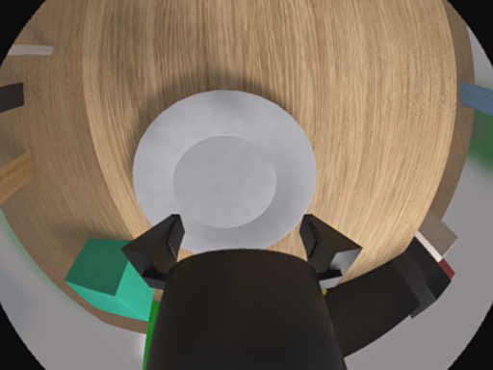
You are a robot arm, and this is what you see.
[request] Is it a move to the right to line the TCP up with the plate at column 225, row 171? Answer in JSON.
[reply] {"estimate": false}
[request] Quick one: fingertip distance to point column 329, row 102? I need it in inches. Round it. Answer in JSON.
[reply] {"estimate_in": 7}
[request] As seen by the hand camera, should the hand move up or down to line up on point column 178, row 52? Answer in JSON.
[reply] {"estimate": "up"}
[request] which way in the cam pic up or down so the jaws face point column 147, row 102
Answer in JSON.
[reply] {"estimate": "up"}
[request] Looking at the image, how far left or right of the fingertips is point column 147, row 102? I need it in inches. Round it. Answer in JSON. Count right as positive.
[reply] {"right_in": -4}
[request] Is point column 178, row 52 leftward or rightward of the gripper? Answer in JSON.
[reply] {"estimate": "left"}
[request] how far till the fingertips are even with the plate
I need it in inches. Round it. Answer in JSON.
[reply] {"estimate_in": 3}
